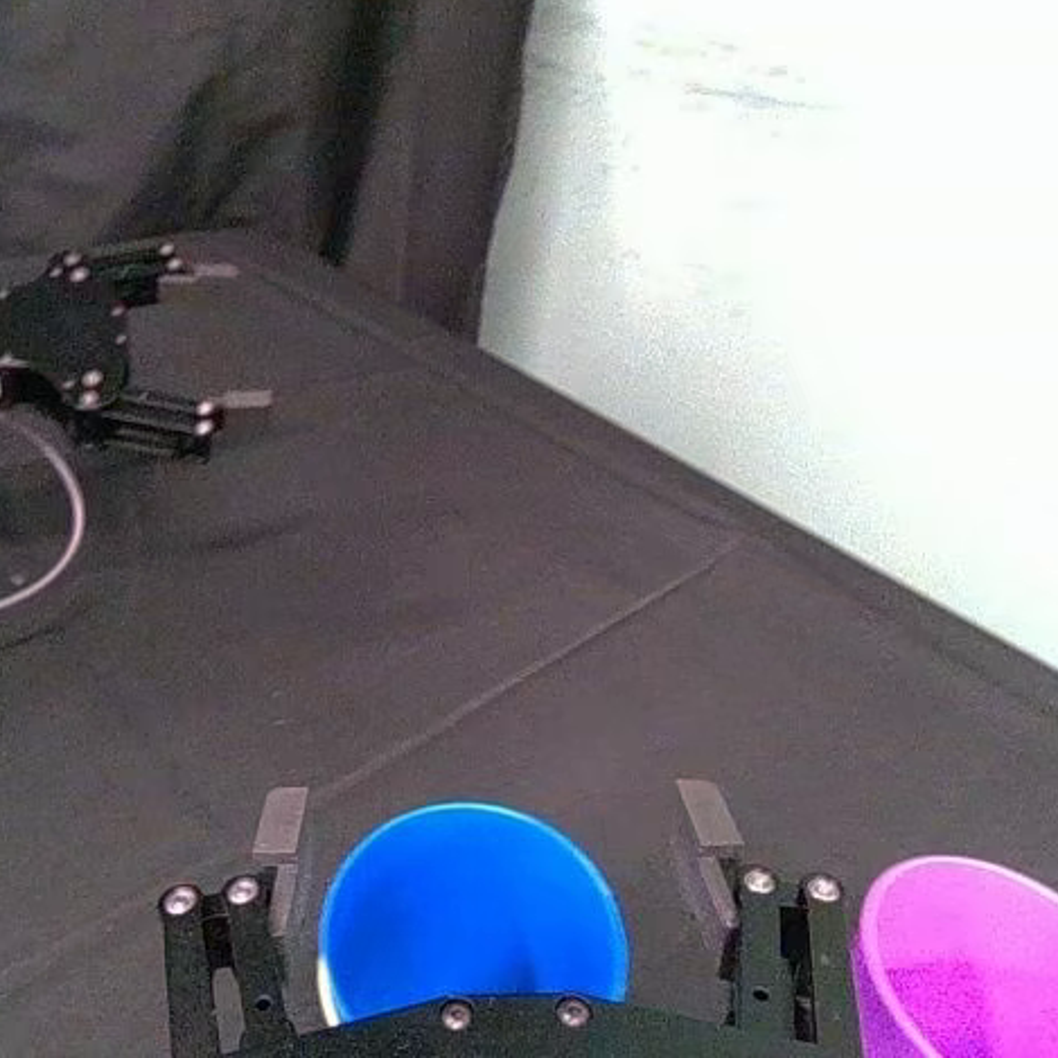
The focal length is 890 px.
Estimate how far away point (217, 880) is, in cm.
29.3
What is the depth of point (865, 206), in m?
0.663
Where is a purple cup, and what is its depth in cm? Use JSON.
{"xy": [975, 962], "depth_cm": 23.2}
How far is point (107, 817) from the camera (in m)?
0.309
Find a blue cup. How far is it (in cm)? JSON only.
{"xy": [463, 898], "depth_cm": 22.3}
